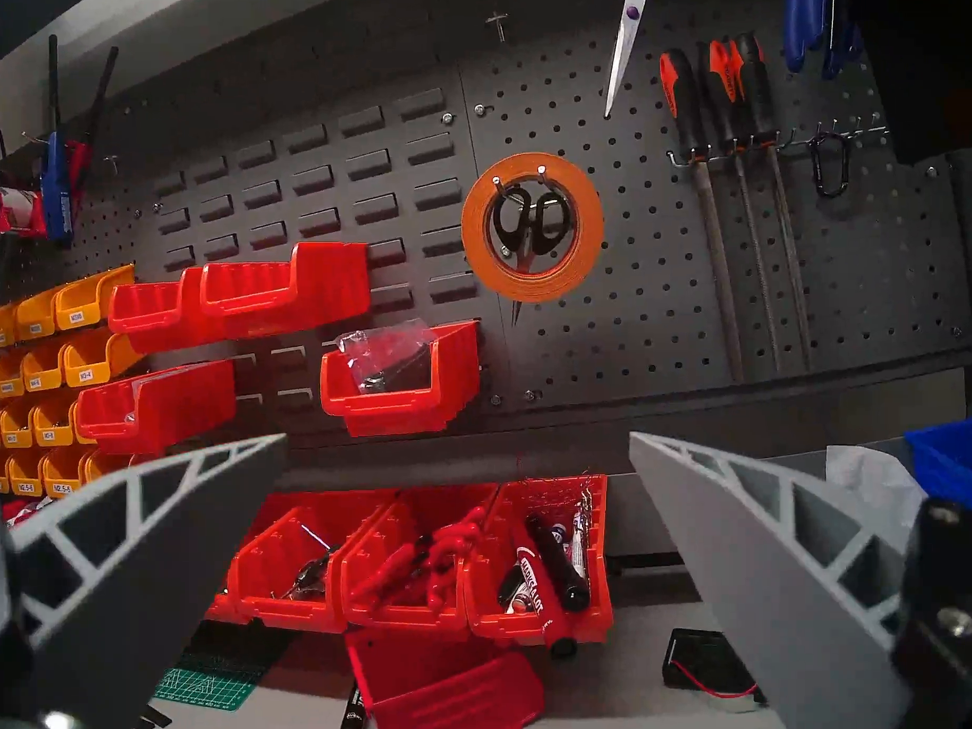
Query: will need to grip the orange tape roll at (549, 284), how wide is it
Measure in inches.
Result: 4.4 in
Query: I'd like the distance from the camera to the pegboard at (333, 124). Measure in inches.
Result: 22.8 in
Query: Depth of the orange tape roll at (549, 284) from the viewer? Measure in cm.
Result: 40.8 cm
